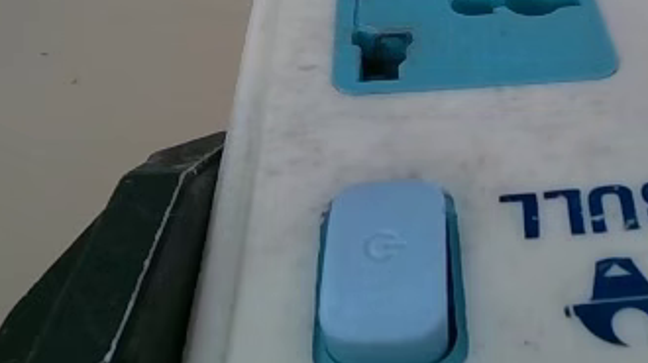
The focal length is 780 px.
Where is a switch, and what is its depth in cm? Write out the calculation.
Pixel: (385, 277)
Endpoints: (319, 278), (452, 278)
Apparent size = 452 - 319 = 133 px
True size: about 1.1 cm
Depth = focal length * true size / apparent size = 780 * 1.1 / 133 = 6.5 cm
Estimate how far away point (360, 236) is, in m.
0.07
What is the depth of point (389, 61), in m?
0.09
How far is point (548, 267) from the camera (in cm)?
6.7
